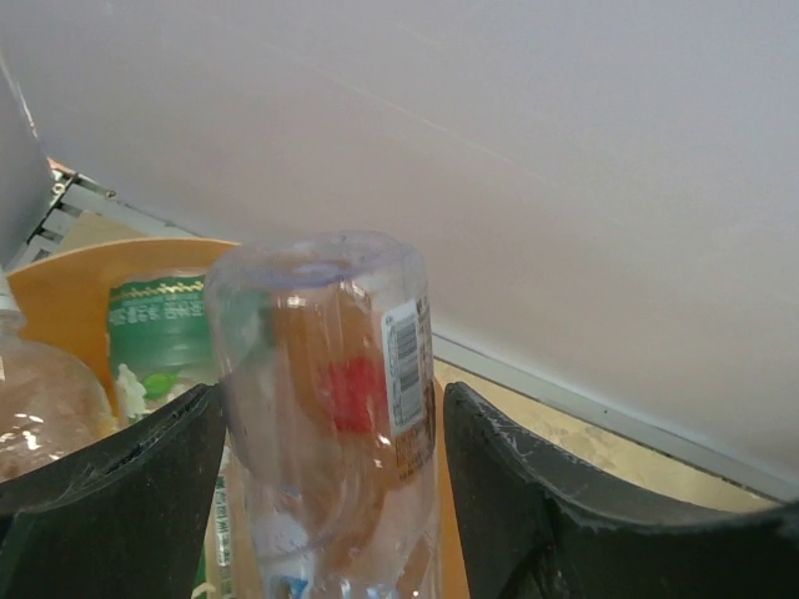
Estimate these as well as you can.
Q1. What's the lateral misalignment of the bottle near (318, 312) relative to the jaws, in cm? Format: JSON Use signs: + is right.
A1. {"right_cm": -0.2}

